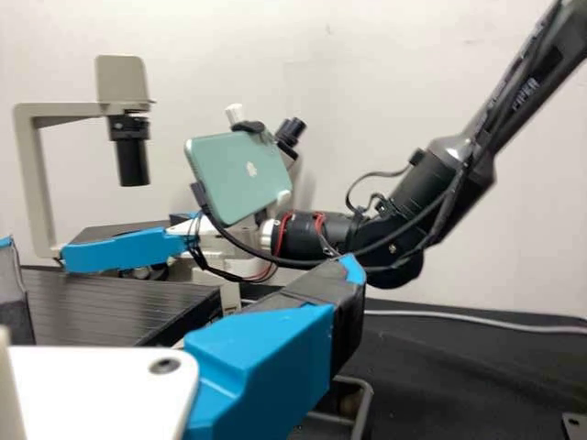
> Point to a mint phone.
x=239, y=177
